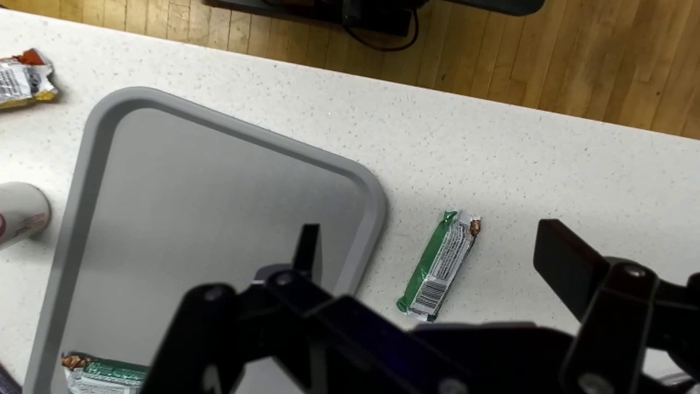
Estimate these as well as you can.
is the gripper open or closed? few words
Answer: Open, jaws apart
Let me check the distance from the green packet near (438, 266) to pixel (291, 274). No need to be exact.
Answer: 0.34 meters
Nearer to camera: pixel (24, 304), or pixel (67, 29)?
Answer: pixel (67, 29)
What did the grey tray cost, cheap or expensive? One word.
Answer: Unknown
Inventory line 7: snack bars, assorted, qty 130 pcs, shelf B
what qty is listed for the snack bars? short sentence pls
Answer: The listed quantity is 130 pcs.
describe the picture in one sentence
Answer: A black gripper is over a speckled white counter with a grey tray, a few wrapped snack bars and part of a cylindrical item at the left, with wooden flooring beyond the counter.
